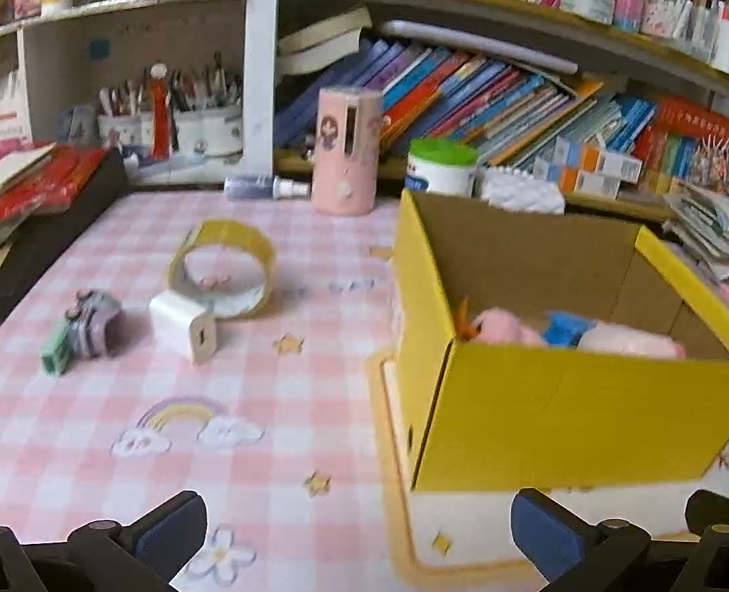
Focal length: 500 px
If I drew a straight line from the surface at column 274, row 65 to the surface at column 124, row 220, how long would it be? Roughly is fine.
0.29 m
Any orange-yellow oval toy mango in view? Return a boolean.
False
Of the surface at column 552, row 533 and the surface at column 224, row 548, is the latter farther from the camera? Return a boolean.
True
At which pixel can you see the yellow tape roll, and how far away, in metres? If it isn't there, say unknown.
column 221, row 268, 0.51 m
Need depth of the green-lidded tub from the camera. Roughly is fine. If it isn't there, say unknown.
0.62 m
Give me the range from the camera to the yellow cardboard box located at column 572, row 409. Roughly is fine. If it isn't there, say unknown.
0.26 m
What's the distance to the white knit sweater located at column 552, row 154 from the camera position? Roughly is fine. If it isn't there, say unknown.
unknown
